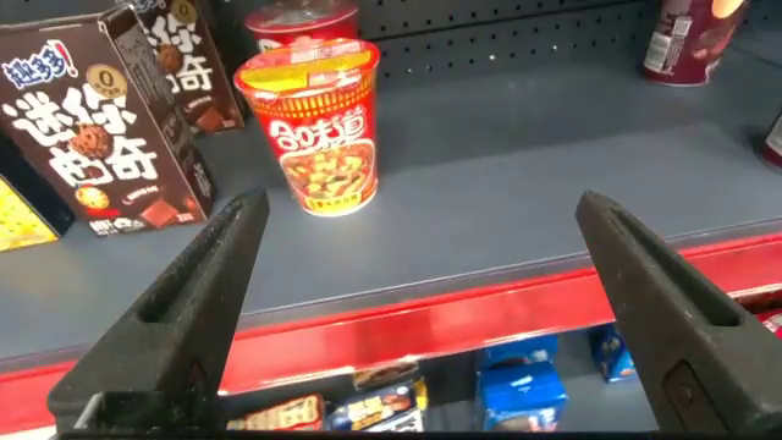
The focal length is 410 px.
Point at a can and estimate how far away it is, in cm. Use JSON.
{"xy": [306, 84], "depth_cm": 22.7}
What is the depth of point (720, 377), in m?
0.070
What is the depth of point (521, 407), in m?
0.471
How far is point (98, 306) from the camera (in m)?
0.257
